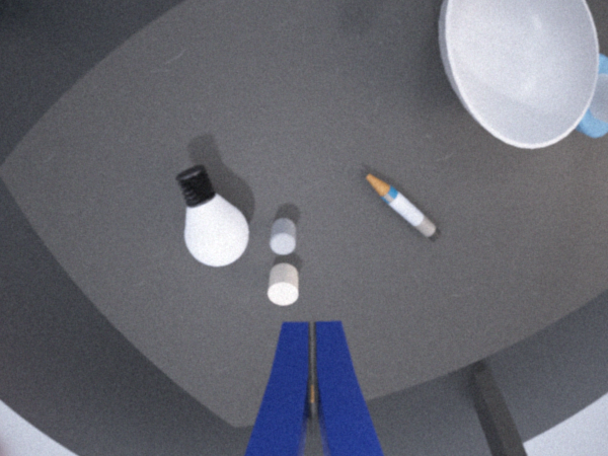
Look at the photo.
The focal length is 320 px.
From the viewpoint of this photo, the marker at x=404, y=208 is 266 millimeters away.
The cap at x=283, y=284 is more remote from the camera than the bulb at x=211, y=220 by 51 millimeters.
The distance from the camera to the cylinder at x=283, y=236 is 259 millimeters.
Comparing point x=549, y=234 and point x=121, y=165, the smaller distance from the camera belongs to point x=121, y=165.
